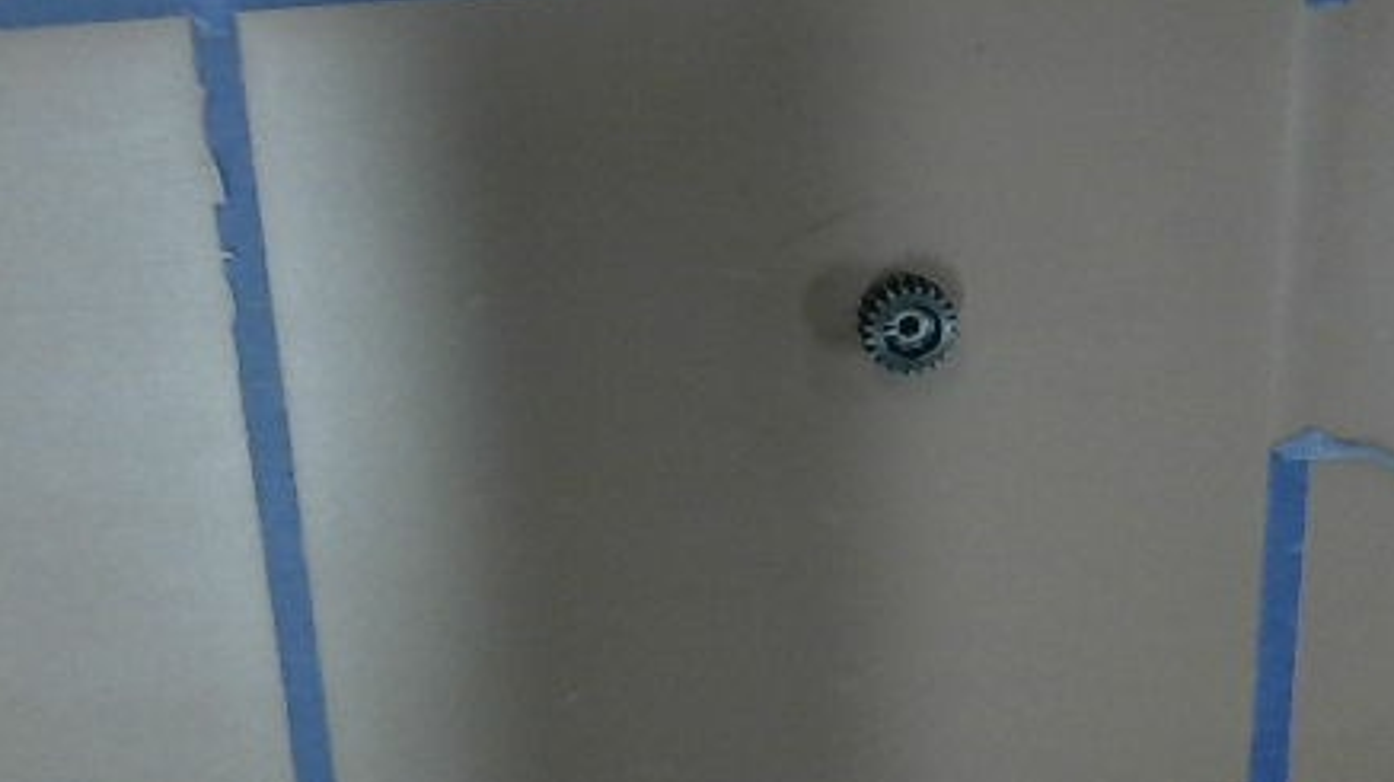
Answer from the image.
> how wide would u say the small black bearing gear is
2.2 centimeters
